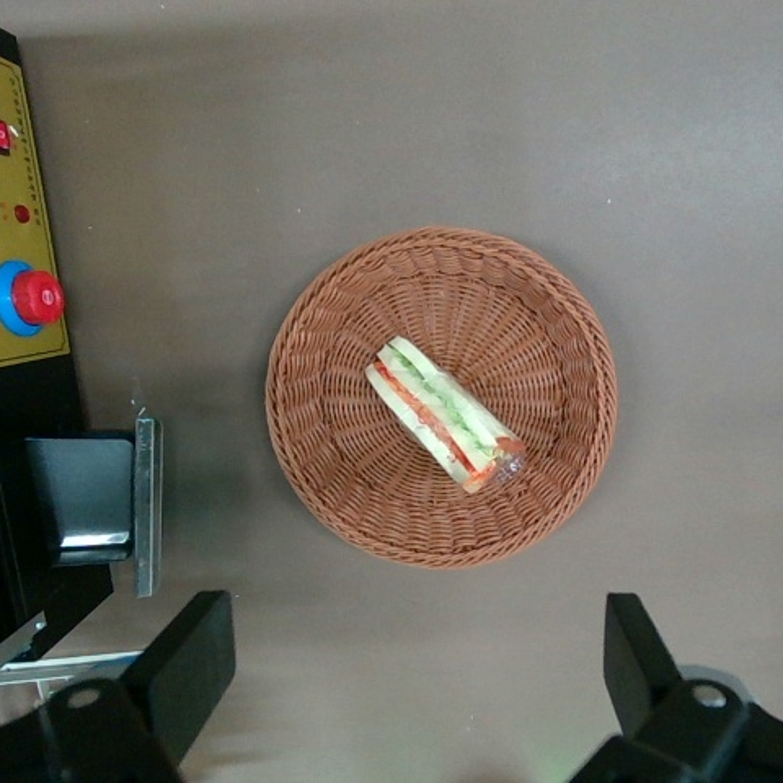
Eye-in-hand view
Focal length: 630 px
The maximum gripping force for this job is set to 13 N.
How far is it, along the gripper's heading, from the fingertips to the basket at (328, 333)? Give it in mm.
399 mm forward.
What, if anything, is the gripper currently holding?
Nothing; it is empty.
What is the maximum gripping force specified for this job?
The maximum gripping force is 13 N.
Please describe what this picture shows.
A wrapped sandwich lies in a round brown wicker basket on a grey surface, with black gripper fingers at the bottom edge and a black and yellow device with a red and blue button at the left.
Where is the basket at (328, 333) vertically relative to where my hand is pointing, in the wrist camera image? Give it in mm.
Shift 45 mm up to line up.
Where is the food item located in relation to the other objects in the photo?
The sandwich is inside the round woven basket.
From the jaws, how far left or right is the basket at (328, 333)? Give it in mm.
109 mm left or so.
